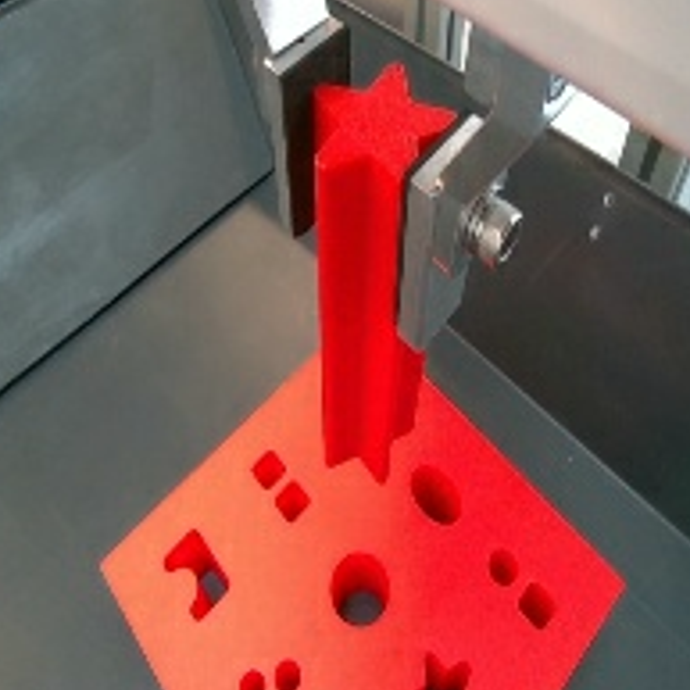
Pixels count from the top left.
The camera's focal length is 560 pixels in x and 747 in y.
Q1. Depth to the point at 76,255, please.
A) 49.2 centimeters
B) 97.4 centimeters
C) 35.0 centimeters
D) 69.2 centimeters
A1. A) 49.2 centimeters

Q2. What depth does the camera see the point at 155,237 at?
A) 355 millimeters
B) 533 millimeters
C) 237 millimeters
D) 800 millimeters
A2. B) 533 millimeters

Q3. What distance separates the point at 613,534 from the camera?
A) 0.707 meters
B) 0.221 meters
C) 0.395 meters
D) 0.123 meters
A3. C) 0.395 meters

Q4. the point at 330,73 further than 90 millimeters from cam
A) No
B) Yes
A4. B) Yes

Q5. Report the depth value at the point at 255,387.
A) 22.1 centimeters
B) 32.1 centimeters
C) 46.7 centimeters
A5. C) 46.7 centimeters

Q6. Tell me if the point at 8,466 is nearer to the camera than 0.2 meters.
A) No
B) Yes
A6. A) No

